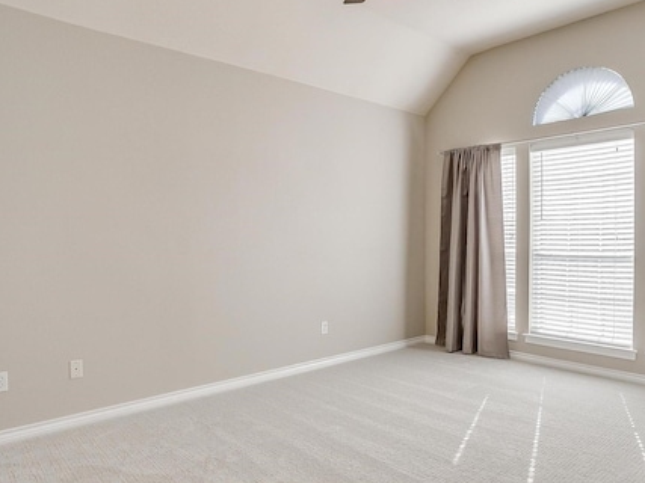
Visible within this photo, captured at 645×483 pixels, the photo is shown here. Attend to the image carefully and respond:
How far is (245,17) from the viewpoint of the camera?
3635mm

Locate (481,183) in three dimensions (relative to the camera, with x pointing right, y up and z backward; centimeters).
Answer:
(164, 60, -472)

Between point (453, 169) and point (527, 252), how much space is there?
120cm

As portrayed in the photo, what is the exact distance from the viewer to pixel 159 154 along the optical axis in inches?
140

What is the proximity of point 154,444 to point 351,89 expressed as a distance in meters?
3.51

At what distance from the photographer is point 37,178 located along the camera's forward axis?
309 cm

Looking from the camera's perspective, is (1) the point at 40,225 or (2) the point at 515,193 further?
(2) the point at 515,193

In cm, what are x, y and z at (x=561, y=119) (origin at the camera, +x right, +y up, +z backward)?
(223, 113, -422)

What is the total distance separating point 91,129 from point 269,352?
220 centimetres

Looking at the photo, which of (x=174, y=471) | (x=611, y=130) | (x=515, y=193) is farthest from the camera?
(x=515, y=193)

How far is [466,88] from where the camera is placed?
196 inches

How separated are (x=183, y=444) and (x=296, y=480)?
2.76 feet

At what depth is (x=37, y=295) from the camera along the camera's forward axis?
10.1ft

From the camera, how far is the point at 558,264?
4.28 m

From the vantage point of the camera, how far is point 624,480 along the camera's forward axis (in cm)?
219

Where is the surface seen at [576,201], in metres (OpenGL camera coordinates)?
(2.34, 0.37, -4.14)

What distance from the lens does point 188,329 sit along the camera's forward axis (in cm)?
368

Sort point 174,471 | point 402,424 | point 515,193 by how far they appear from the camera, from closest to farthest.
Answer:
point 174,471
point 402,424
point 515,193

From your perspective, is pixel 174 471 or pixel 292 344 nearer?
pixel 174 471

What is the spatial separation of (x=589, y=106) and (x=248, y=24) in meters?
3.02

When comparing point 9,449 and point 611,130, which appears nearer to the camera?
point 9,449

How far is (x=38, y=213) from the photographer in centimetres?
309

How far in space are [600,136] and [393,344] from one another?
9.49 ft
